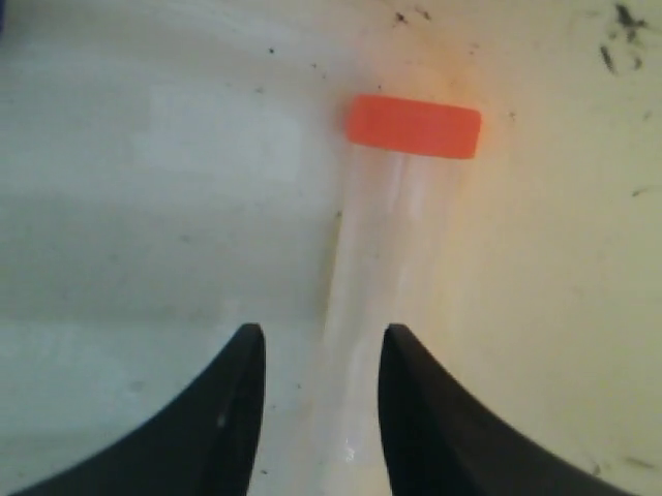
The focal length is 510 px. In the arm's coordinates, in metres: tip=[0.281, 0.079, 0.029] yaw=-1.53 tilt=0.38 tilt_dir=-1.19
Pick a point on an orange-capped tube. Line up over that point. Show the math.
Orange-capped tube: at (362, 259)
Spot straight below the gripper: (287, 311)
Offset right in the image ≈ 0.024 m
Offset up in the image ≈ 0.013 m
Image right, in the arm's axes = (cos(yaw), sin(yaw)) = (cos(-1.53), sin(-1.53)) = (0.041, -0.999)
Image up, in the arm's axes = (-sin(yaw), cos(yaw)) = (0.999, 0.041)
Move = offset right * image right + offset up * image up = 0.024 * (0.041, -0.999) + 0.013 * (0.999, 0.041) = (0.014, -0.023) m
Goal = tip + move = (0.281, 0.079) + (0.014, -0.023) = (0.295, 0.056) m
Length of the move = sqrt(0.014^2 + (-0.023)^2) = 0.027 m
Lined up to begin with (within 0.02 m)? 0.027 >= 0.02, so no
